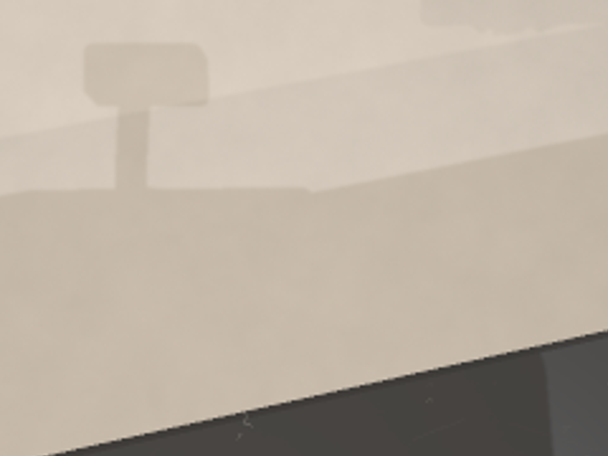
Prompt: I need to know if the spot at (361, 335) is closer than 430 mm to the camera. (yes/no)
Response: No.

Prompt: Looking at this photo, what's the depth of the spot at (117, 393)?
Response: Approximately 827 mm.

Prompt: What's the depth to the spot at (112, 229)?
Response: The depth is 869 mm.

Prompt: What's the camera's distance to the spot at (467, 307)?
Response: About 864 mm.

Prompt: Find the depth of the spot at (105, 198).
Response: I'd say 877 mm.

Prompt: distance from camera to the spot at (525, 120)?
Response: It's 919 mm away.

